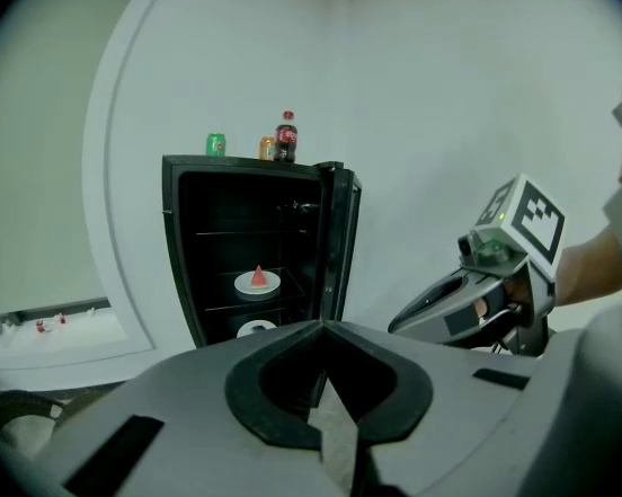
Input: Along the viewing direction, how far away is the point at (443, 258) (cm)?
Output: ~50.8 cm.
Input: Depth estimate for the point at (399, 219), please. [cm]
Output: ~62.6 cm.
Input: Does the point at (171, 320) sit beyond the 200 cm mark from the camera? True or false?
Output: False.
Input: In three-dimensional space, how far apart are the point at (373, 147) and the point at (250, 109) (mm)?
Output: ~558 mm.
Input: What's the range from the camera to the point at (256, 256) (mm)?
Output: ~655 mm.
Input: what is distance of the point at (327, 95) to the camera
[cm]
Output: ~70.3 cm.
